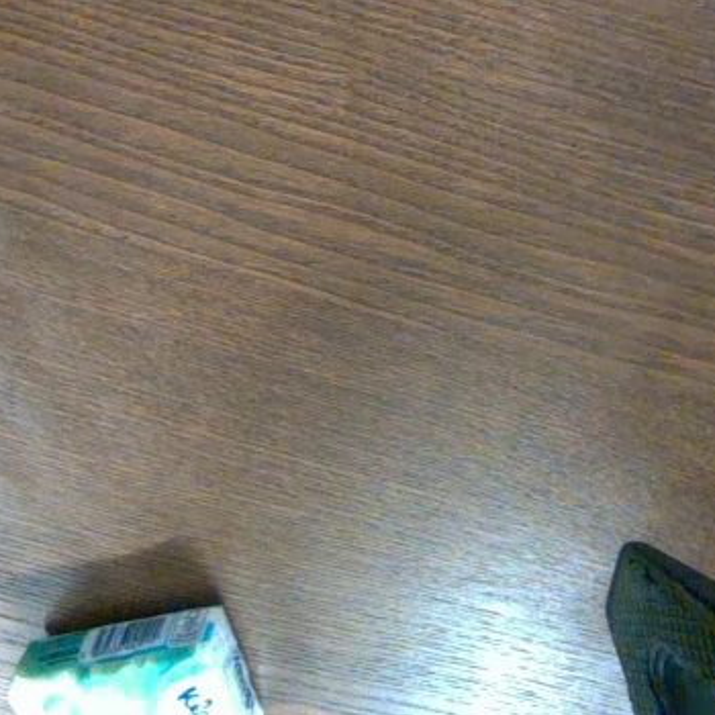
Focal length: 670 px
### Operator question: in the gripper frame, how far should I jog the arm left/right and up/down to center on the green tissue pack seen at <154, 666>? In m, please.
Shift 0.042 meters left and 0.112 meters down.

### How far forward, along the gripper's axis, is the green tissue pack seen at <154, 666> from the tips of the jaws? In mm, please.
Approx. 74 millimeters.

